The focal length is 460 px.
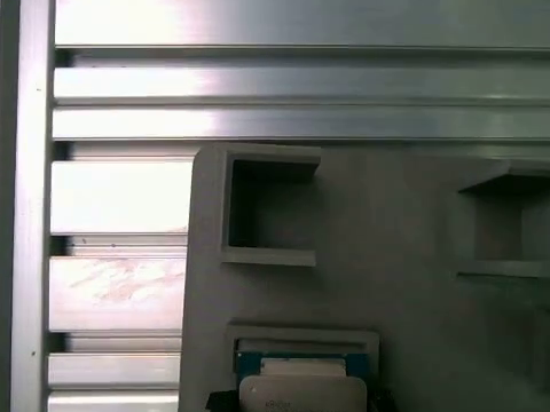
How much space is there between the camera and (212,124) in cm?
19.4

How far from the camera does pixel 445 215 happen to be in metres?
0.185

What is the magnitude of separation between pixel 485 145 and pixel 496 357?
0.088 meters

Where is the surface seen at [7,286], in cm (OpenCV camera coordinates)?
(-11.0, 3.3, 18.4)

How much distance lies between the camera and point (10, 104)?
19.2 cm

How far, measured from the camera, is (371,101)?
0.197m

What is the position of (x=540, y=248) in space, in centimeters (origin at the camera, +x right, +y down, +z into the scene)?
(10.1, 1.6, 17.1)

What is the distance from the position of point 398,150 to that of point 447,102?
0.030m

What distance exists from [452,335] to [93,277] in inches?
5.83

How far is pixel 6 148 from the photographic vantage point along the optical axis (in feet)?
0.624

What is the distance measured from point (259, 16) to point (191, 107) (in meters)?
0.049

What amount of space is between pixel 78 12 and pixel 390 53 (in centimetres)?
13.5

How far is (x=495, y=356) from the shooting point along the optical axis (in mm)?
180

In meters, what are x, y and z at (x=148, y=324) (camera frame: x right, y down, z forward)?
(-0.052, 0.049, 0.184)

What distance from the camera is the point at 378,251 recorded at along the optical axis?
183 mm

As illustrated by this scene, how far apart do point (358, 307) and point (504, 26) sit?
0.138 m

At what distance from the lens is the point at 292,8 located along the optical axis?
0.199 meters

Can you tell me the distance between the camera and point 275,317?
0.179m
